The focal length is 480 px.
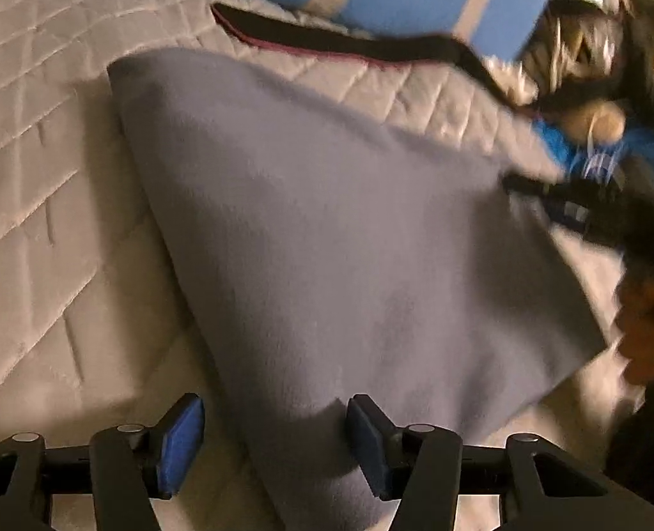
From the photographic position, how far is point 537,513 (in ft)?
0.213

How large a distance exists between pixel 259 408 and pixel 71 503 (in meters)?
0.070

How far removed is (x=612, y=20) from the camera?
0.638 meters

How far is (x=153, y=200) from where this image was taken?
7.35 inches

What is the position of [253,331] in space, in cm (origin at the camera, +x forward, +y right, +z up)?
(15.7, -2.4, -2.2)

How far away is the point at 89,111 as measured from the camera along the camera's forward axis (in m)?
0.227

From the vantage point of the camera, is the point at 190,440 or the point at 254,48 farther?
the point at 254,48

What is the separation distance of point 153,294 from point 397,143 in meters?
0.167

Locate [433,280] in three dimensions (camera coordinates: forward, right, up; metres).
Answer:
(0.238, 0.054, -0.007)

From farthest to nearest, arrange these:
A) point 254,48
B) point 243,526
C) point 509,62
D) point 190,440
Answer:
point 509,62 → point 254,48 → point 243,526 → point 190,440

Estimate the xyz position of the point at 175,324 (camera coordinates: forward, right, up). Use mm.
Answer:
(182, -60, -23)

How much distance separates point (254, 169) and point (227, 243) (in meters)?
0.040

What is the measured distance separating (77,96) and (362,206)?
17.0cm

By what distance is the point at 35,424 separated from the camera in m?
0.130

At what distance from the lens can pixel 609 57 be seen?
0.661m

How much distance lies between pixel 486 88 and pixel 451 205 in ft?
1.432

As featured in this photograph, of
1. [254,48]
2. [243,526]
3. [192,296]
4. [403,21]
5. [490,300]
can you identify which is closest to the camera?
[243,526]

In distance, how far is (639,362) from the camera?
27.0 cm

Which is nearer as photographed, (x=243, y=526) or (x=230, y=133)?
(x=243, y=526)

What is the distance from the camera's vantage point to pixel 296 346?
6.21 inches

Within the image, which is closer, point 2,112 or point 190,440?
point 190,440

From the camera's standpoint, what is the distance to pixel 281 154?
0.682 feet

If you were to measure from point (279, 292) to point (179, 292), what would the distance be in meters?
0.052
